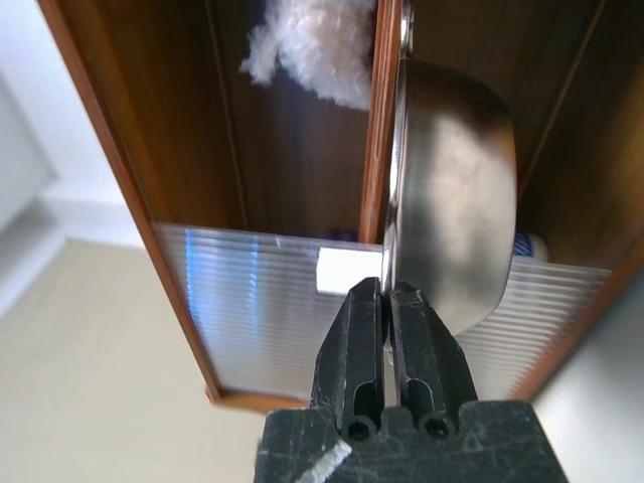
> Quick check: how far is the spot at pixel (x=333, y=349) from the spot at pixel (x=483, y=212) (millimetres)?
It's about 73 millimetres.
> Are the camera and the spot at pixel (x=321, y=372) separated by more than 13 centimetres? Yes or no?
No.
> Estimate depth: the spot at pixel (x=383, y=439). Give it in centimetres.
Around 6.2 centimetres.
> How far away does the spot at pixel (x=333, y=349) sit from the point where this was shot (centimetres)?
Depth: 8.5 centimetres.
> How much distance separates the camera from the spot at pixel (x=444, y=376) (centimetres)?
It's about 7.5 centimetres away.
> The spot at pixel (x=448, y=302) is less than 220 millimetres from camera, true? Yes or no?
Yes.
